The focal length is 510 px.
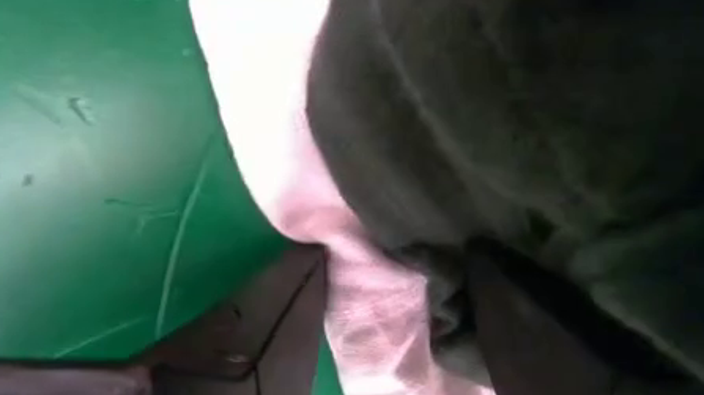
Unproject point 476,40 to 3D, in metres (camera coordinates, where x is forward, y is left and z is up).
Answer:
(0.084, -0.021, 0.026)

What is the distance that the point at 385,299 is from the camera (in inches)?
4.06

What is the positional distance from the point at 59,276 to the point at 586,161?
8.9 centimetres

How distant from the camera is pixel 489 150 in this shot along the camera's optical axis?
0.09 m

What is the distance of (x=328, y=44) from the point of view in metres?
0.09

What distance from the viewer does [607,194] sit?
0.08m

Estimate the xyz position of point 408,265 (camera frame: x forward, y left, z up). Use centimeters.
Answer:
(10.3, -1.1, -1.3)

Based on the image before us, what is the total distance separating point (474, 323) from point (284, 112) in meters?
0.06

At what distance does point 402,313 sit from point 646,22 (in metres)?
0.07

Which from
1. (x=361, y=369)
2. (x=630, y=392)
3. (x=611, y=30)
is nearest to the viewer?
(x=630, y=392)

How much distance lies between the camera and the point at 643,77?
0.08 meters

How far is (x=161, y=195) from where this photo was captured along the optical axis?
92 mm

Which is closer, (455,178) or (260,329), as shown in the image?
(260,329)

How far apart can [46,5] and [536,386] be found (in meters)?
0.10

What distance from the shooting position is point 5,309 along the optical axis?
8.0 cm

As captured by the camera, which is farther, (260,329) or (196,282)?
(196,282)

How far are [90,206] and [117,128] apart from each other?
15 mm

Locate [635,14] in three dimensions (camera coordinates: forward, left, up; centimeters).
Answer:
(7.5, -4.2, 2.7)

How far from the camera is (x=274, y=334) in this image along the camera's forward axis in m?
0.07

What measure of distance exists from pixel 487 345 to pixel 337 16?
64mm

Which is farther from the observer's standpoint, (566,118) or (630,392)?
(566,118)

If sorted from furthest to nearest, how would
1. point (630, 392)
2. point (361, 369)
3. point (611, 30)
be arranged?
point (361, 369) > point (611, 30) > point (630, 392)

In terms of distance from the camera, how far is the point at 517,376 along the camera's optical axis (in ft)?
0.27
